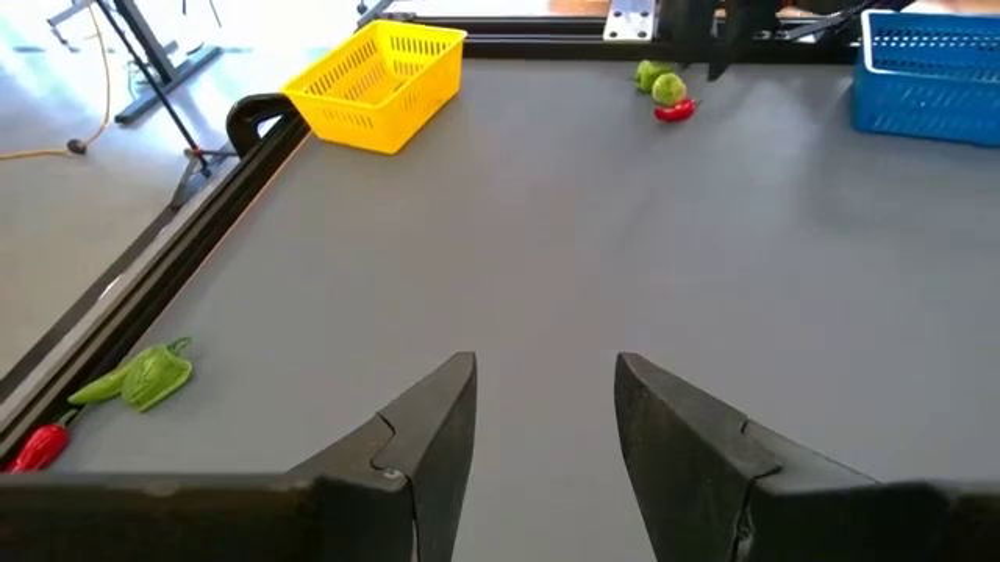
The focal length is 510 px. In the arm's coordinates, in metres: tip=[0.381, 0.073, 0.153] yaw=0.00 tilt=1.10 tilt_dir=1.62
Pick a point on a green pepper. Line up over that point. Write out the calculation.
Green pepper: at (158, 375)
Where the gripper would land: below the picture
Gap right in the picture ≈ -0.231 m
Gap up in the picture ≈ 0.104 m
Picture right, in the arm's axes = (cos(yaw), sin(yaw)) = (cos(0.00), sin(0.00)) = (1.000, 0.000)
Picture up, in the arm's axes = (-sin(yaw), cos(yaw)) = (0.000, 1.000)
Move = gap right * picture right + gap up * picture up = -0.231 * (1.000, 0.000) + 0.104 * (0.000, 1.000) = (-0.231, 0.104) m
Target = tip + move = (0.381, 0.073) + (-0.231, 0.104) = (0.150, 0.177) m
Distance to move = sqrt((-0.231)^2 + 0.104^2) = 0.253 m
Already lined up (within 0.02 m)? 0.253 >= 0.02, so no
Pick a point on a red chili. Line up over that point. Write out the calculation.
Red chili: at (47, 442)
Where the gripper would land: below the picture
Gap right in the picture ≈ -0.279 m
Gap up in the picture ≈ 0.065 m
Picture right, in the arm's axes = (cos(yaw), sin(yaw)) = (cos(0.00), sin(0.00)) = (1.000, 0.000)
Picture up, in the arm's axes = (-sin(yaw), cos(yaw)) = (0.000, 1.000)
Move = gap right * picture right + gap up * picture up = -0.279 * (1.000, 0.000) + 0.065 * (0.000, 1.000) = (-0.279, 0.065) m
Target = tip + move = (0.381, 0.073) + (-0.279, 0.065) = (0.102, 0.138) m
Distance to move = sqrt((-0.279)^2 + 0.065^2) = 0.286 m
Already lined up (within 0.02 m)? 0.286 >= 0.02, so no
